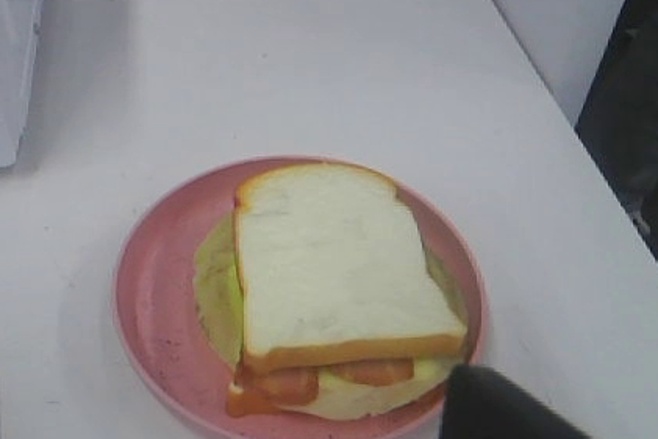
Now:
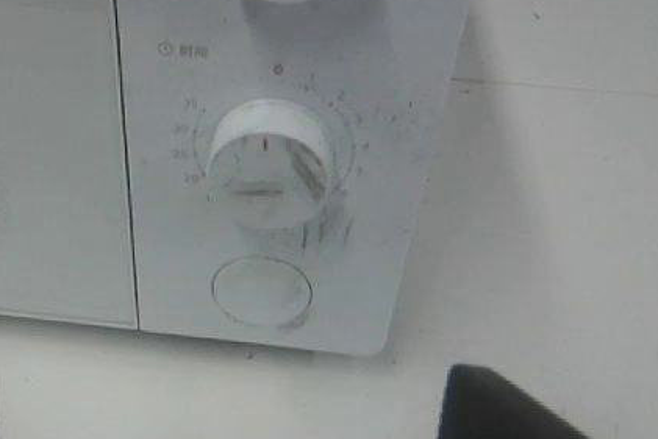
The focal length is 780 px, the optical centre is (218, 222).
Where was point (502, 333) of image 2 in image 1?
[102, 143]
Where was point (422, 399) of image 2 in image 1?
[51, 183]
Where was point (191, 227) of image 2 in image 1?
out of view
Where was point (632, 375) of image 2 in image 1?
[169, 151]
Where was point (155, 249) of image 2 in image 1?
out of view
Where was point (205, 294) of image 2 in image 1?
out of view
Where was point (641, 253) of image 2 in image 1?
[194, 85]
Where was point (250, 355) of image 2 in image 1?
out of view
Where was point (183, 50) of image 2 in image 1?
out of view
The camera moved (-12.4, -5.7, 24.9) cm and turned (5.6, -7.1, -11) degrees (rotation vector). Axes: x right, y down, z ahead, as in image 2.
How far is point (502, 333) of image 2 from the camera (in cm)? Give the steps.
Same point in image 1: (102, 143)
Lens distortion: small
With the camera's turn undone = (102, 143) rotated by (-5.6, 7.1, 11) degrees = (209, 208)
Disparity in x = 209 - 502 = -293 px
Pixels from centre = 209 - 218 = -9 px
Depth = (focal length * move right - pixels from centre * move ahead) / disparity = (780 * (-12.4) - (-9) * 24.9) / (-293) = (-9672 - (-224.1)) / (-293) = -9447.9 / (-293) = 32.2 cm
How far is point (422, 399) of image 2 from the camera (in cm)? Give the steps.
Same point in image 1: (51, 183)
Lens distortion: small
With the camera's turn undone = (51, 183) rotated by (-5.6, 7.1, 11) degrees = (153, 238)
Disparity in x = 153 - 422 = -269 px
Pixels from centre = 153 - 218 = -65 px
Depth = (focal length * move right - pixels from centre * move ahead) / disparity = (780 * (-12.4) - (-65) * 24.9) / (-269) = (-9672 - (-1618.5)) / (-269) = -8053.5 / (-269) = 29.9 cm
